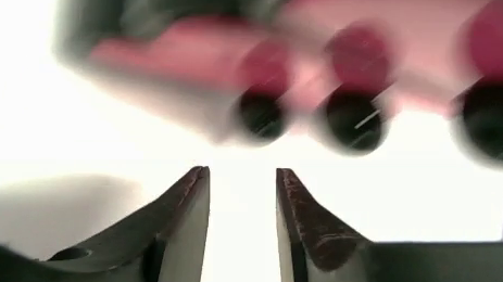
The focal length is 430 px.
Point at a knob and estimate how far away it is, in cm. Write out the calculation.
Pixel: (352, 124)
Edges: (353, 91), (353, 151)
Apparent size = 151 - 91 = 60 px
True size ~ 2.6 cm
Distance = focal length * true size / apparent size = 430 * 2.6 / 60 = 18.6 cm
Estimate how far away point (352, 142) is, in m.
0.176
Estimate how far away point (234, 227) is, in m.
0.258
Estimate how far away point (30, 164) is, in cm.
18.4
